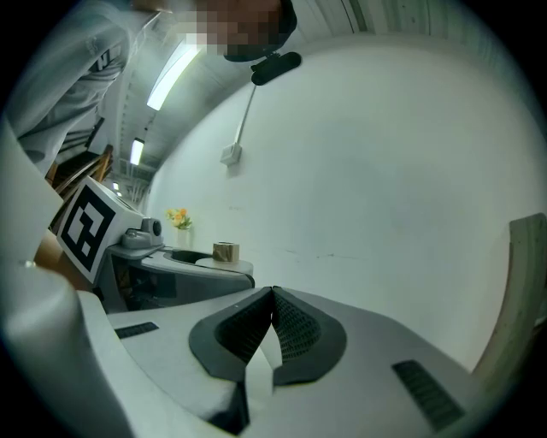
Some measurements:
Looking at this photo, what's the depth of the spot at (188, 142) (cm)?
Approximately 116.2 cm.
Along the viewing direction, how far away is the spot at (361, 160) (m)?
0.284 m from the camera.
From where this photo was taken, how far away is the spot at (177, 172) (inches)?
I'd estimate 43.9 in.
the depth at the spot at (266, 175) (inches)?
Its depth is about 17.3 in.
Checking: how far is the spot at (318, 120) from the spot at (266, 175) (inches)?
Roughly 10.6 in in a straight line.
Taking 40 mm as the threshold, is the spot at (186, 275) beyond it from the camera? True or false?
true
